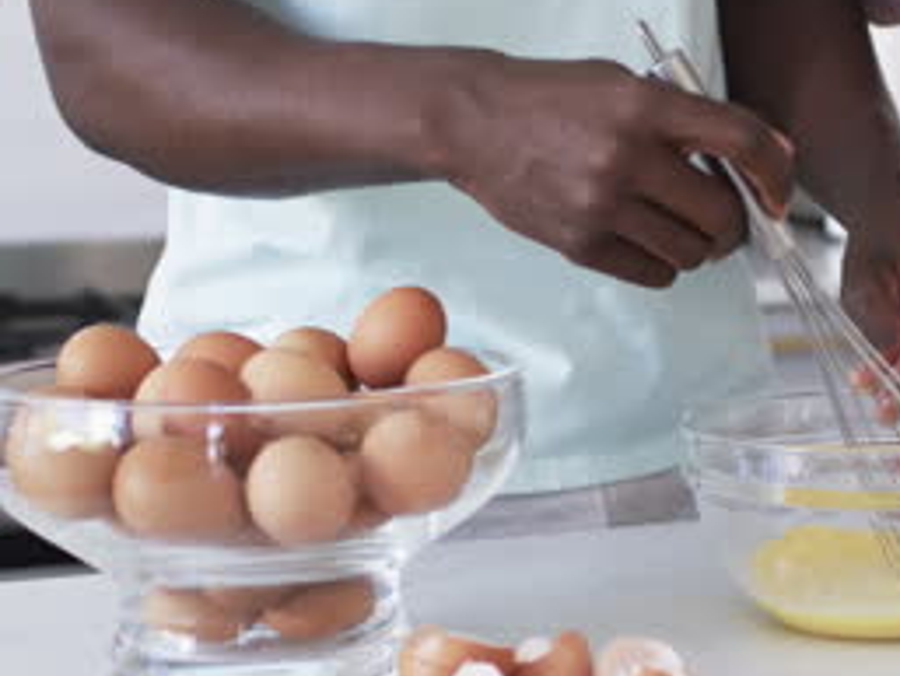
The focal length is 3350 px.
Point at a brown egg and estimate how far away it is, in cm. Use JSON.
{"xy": [176, 492], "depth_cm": 132.1}
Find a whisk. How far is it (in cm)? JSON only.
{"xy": [856, 373], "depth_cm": 156.0}
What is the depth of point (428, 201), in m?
1.727
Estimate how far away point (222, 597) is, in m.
1.369
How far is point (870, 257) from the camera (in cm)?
171.9
